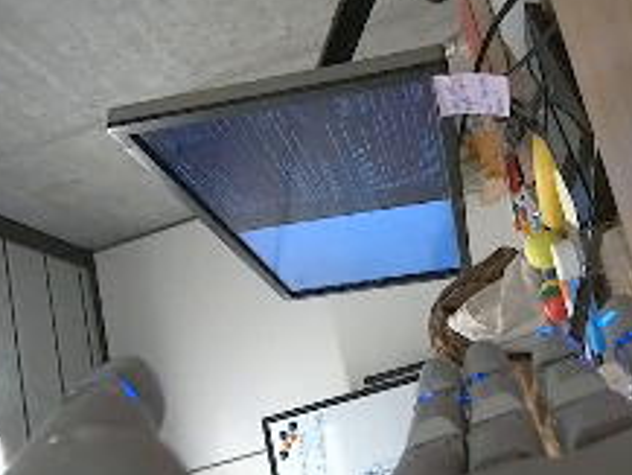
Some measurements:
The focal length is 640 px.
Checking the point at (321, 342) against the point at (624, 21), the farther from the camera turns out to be the point at (321, 342).
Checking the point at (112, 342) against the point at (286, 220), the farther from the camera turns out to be the point at (112, 342).
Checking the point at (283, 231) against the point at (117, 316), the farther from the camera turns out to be the point at (117, 316).
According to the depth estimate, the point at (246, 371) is 255 cm from the camera.
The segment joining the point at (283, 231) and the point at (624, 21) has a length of 65 cm.
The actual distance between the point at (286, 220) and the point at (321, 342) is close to 160 cm.
